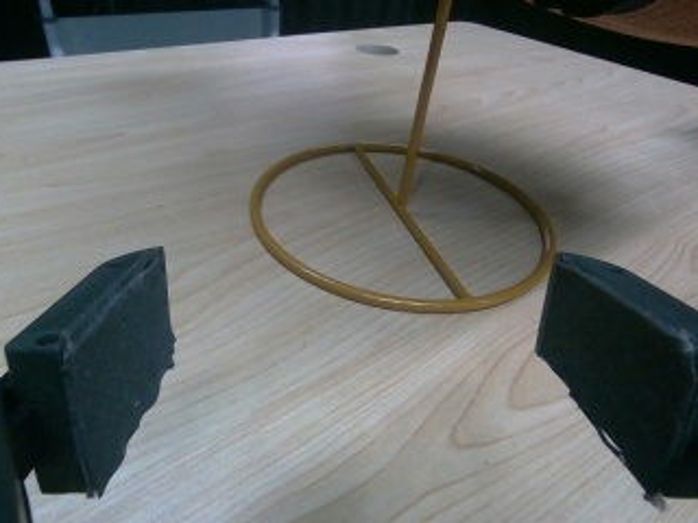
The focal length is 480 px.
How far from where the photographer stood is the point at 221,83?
0.410 metres

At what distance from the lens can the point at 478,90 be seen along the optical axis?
1.510ft

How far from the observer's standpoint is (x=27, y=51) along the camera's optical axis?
139.9 cm

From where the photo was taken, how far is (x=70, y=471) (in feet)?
0.209

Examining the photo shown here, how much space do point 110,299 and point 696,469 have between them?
0.090m

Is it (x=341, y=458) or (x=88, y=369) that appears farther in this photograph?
(x=341, y=458)

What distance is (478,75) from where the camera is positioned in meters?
0.500

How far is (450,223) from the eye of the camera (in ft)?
0.858

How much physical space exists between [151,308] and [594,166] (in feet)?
1.112

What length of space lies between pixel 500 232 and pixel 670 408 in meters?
0.198

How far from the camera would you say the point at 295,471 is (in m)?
0.140

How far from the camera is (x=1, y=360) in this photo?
15.7 cm

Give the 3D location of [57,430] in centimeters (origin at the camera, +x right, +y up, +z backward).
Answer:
(-4.0, -2.3, -6.2)

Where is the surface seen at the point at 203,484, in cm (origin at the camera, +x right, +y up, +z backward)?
(-4.2, -6.5, -13.3)

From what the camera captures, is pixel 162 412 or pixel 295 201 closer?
pixel 162 412

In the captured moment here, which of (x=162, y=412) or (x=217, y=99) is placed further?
(x=217, y=99)

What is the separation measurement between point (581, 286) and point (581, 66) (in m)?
0.579

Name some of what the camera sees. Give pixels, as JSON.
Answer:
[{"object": "gold wire stand", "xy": [402, 229]}]
